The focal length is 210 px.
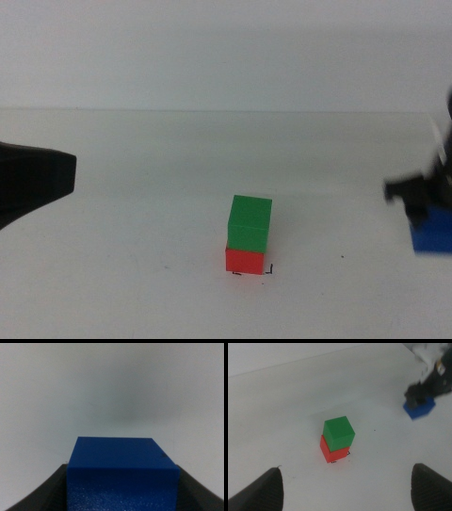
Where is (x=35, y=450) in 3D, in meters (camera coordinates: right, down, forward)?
(-0.071, 0.022, 0.194)

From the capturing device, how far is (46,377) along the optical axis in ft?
0.608

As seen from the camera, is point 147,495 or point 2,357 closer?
point 147,495

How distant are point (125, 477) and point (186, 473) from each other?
0.030m

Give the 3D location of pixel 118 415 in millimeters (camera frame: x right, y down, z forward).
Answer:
(6, -11, 202)

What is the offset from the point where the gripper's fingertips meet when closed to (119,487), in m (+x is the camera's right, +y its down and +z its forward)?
(0.002, -0.001, -0.009)

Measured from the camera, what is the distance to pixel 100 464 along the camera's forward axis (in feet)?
0.373

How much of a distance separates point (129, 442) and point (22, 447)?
0.101 meters

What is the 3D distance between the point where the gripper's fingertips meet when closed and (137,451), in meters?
0.032

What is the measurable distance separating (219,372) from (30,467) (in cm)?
20.3

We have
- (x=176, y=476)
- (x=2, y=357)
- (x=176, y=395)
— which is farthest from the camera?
(x=176, y=395)

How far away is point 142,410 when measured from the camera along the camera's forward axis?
0.672 feet

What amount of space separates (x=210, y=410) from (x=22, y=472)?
7.57 inches

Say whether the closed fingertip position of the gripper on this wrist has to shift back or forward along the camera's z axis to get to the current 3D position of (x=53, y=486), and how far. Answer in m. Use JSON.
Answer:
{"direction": "back", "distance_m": 0.028}

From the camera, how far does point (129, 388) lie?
0.654ft

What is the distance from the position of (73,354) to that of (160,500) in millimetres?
139

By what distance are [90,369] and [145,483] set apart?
0.119 metres

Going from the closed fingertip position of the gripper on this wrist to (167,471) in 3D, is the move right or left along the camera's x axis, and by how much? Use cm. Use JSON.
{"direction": "right", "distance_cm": 2.7}

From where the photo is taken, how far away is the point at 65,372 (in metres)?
0.187

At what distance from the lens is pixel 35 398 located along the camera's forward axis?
187mm

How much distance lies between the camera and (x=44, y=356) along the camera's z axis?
7.16 inches

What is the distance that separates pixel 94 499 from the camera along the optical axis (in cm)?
10.9

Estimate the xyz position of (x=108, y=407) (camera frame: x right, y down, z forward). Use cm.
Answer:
(-0.4, -1.9, 19.9)

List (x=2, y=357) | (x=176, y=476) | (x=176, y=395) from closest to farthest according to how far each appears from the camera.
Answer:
(x=176, y=476) < (x=2, y=357) < (x=176, y=395)

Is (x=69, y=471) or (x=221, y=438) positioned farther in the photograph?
(x=221, y=438)

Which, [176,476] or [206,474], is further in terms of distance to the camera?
[206,474]

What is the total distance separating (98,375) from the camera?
19.2 centimetres
